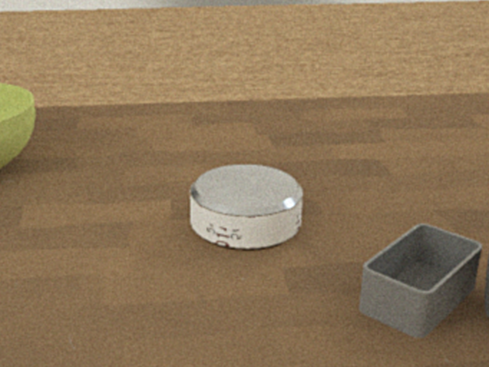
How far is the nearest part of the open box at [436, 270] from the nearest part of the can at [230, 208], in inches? 3.2 inches.
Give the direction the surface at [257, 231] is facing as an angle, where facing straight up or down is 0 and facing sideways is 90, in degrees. 90°.
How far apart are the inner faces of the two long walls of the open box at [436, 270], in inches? 1.6 inches.
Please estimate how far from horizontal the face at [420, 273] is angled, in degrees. 0°.
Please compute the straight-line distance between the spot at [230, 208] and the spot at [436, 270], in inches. 5.8 inches.
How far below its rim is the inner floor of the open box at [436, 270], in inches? 1.2 inches.
